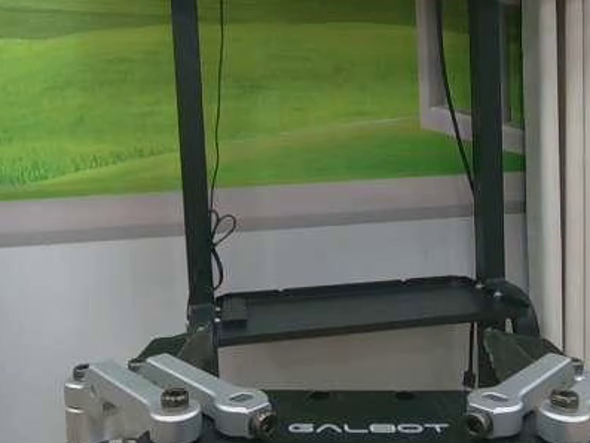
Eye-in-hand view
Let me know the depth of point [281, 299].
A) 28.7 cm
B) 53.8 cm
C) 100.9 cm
C

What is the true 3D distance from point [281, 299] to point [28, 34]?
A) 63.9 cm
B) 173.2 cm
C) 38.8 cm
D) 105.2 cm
A

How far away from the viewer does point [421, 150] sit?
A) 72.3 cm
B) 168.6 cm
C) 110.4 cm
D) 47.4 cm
C

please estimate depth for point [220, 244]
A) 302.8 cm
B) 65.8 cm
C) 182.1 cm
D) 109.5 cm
D

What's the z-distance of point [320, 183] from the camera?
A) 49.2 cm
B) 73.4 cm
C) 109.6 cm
C

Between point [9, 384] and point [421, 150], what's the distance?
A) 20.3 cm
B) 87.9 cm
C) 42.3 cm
B

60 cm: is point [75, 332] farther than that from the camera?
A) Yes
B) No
A

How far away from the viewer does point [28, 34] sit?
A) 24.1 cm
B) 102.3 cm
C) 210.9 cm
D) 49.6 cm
B

